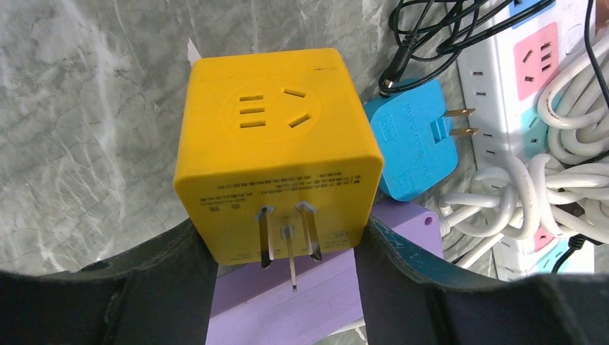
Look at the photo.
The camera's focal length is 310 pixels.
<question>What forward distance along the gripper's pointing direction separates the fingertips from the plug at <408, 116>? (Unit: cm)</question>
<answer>5.5 cm from the fingertips.</answer>
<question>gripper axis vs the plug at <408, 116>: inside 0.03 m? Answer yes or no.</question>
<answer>no</answer>
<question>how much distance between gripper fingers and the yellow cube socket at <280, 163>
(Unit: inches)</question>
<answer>Distance is 2.7 in.</answer>
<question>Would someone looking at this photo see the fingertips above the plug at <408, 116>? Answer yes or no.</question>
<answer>No.</answer>
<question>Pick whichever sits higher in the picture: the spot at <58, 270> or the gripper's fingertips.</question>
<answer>The gripper's fingertips are higher in the picture.</answer>
